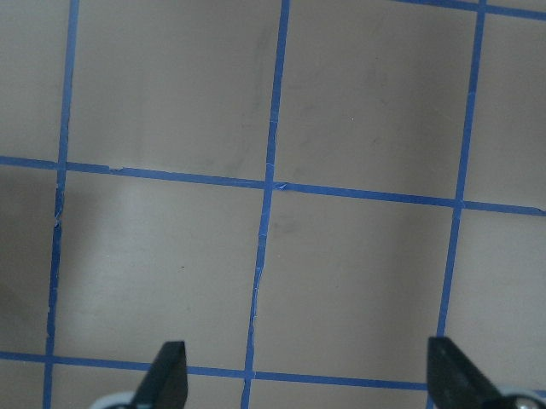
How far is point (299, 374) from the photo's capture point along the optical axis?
1.612 feet

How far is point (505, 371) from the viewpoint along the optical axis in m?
0.504

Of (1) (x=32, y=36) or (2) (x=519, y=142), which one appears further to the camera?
(2) (x=519, y=142)

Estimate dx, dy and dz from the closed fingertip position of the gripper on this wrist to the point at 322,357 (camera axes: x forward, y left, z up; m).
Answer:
(0.331, -0.047, -0.130)

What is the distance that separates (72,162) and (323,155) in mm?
297

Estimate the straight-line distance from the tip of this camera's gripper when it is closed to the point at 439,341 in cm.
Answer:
5.2

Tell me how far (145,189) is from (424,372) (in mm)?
414

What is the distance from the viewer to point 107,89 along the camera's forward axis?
1.509 feet

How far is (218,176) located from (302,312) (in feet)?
0.638

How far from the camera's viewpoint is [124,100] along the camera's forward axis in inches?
18.17

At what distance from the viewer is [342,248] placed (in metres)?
0.485

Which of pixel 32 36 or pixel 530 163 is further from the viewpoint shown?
pixel 530 163

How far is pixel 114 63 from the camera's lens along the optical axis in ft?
1.504

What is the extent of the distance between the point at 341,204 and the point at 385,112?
12.2 centimetres

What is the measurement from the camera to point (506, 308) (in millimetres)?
499

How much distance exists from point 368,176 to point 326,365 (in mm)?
240

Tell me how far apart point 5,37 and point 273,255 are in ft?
1.309

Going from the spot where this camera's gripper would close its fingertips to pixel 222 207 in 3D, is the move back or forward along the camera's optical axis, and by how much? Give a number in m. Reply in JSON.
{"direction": "forward", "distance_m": 0.314}

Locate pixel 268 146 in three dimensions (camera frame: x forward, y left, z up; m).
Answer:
(0.473, 0.007, 0.072)

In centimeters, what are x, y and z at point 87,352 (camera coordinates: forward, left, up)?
(47.6, 22.5, -17.7)

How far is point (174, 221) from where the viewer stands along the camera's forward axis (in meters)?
0.473

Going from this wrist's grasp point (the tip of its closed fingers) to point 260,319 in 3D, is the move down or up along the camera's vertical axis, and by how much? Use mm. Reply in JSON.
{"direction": "down", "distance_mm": 81}

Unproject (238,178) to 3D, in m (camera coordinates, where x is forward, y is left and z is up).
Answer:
(0.473, 0.043, 0.033)

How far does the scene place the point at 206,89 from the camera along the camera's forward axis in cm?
46.5
